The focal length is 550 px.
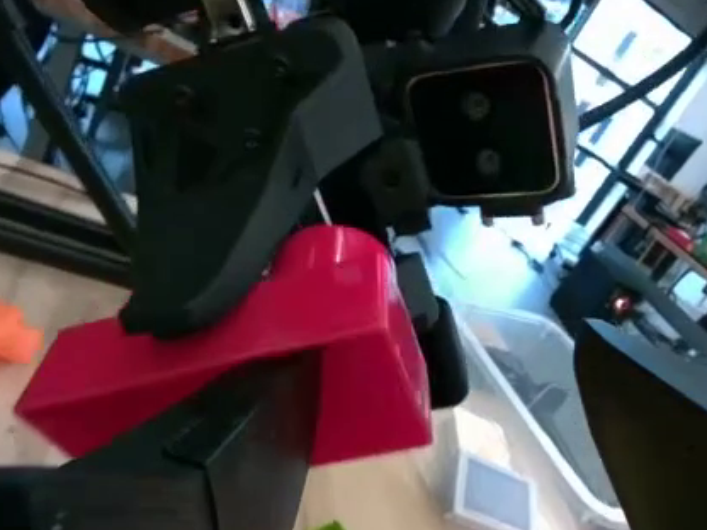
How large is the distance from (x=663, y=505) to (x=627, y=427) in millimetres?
13

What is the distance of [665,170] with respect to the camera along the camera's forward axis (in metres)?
4.087

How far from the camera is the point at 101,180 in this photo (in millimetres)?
516

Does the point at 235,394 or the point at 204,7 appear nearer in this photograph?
the point at 235,394

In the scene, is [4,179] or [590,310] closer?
[4,179]

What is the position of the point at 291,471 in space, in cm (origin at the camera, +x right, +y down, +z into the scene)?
(-0.9, 3.2, 8.7)

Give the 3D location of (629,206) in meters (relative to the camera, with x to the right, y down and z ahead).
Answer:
(2.001, -0.423, 3.819)

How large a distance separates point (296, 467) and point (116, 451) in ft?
0.110

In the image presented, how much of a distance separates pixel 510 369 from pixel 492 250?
3.576 m

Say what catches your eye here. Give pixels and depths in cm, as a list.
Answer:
- brick (337, 310): 8.6 cm

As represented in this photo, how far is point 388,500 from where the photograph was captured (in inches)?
19.69

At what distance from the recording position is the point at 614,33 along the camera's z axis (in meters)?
4.124

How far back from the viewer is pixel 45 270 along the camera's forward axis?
54.7 cm

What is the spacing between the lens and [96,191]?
20.43 inches

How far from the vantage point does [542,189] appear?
6.51 inches

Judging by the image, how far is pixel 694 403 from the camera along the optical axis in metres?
0.071

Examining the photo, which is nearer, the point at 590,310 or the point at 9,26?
the point at 9,26

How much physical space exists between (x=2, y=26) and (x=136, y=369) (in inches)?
18.93
